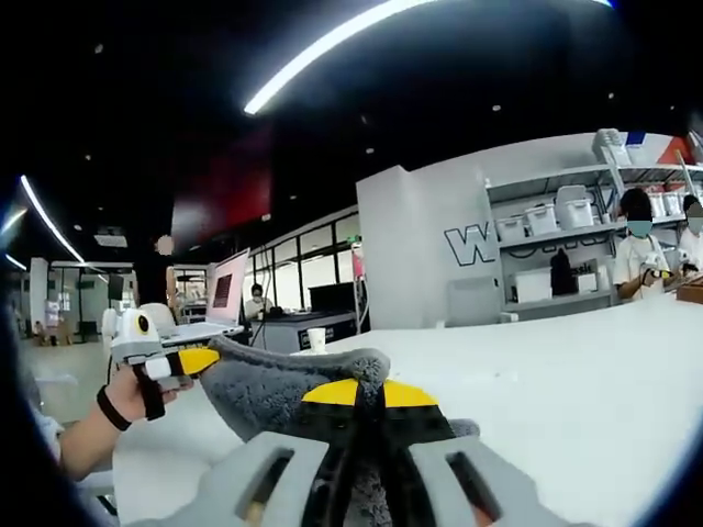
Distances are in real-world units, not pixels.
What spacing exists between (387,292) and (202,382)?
8.825 feet

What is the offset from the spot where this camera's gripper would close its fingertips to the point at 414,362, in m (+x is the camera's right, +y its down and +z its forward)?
(0.119, 0.179, 0.451)

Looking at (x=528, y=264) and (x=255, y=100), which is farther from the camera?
(x=528, y=264)

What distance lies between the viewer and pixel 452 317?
181.6 cm

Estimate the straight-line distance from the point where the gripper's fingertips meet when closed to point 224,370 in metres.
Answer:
0.153

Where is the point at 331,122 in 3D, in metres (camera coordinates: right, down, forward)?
(-0.370, -1.640, 2.084)

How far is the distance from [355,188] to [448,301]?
94.63 inches

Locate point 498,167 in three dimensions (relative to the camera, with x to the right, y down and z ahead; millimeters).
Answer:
(1612, -1308, 2268)

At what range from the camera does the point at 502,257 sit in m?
2.277

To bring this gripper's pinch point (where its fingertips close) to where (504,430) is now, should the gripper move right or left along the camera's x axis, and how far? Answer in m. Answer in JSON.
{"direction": "right", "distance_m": 0.164}

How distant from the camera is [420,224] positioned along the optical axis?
276.2cm

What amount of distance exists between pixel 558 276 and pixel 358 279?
2.312 metres

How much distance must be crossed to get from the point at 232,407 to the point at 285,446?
14.0cm

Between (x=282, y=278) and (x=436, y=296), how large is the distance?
142.15 inches

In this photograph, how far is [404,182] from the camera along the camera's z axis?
2760mm

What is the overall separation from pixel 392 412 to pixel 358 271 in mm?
2832

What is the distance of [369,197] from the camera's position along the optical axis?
2.987m

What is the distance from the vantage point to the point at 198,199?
67.6 cm

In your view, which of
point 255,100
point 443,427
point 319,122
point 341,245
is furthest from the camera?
point 341,245

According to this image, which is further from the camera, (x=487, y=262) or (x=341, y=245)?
(x=341, y=245)

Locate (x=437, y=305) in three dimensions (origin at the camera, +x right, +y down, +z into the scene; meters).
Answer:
(0.877, 0.377, 2.715)

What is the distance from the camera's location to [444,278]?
268.0cm

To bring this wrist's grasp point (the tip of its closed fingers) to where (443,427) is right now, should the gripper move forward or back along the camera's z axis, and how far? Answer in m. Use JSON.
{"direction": "back", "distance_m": 0.065}

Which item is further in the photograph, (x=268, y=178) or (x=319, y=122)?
(x=319, y=122)

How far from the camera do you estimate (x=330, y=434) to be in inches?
2.35

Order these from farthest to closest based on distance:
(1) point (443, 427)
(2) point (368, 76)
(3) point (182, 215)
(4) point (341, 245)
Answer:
(4) point (341, 245) > (2) point (368, 76) > (3) point (182, 215) > (1) point (443, 427)

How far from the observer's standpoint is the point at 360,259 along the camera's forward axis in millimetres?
3015
